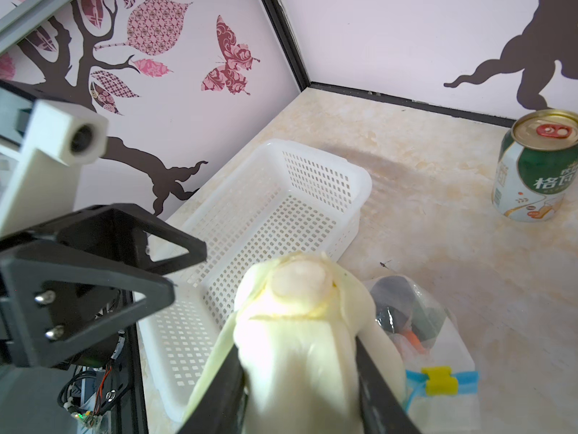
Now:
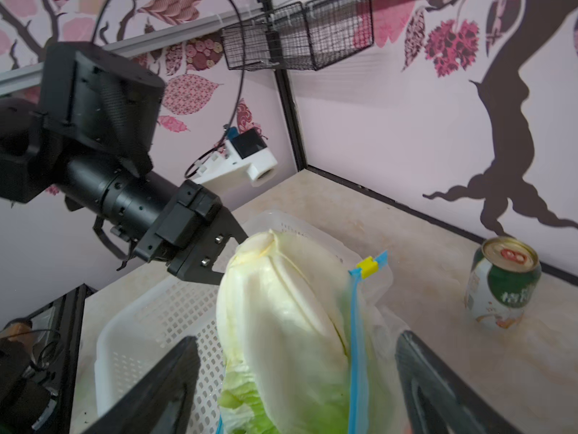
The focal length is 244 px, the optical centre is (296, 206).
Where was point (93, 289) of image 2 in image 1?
hidden
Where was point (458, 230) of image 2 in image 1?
[489, 117]
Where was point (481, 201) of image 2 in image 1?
[518, 74]
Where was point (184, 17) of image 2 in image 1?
out of view
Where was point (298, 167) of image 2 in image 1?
[301, 87]
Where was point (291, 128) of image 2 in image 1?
[284, 40]
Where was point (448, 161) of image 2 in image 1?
[474, 29]
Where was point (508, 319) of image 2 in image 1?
[543, 207]
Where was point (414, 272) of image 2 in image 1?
[433, 177]
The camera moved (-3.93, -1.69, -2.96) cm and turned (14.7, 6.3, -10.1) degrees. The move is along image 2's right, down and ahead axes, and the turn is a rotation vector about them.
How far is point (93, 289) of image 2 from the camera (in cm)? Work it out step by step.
Same point in image 1: hidden, so can't triangulate
Estimated depth ≈ 66.3 cm
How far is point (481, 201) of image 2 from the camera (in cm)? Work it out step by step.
Same point in image 1: (518, 74)
Lens distortion: small, but non-square pixels can throw off triangulation
Estimated depth ≈ 46.8 cm
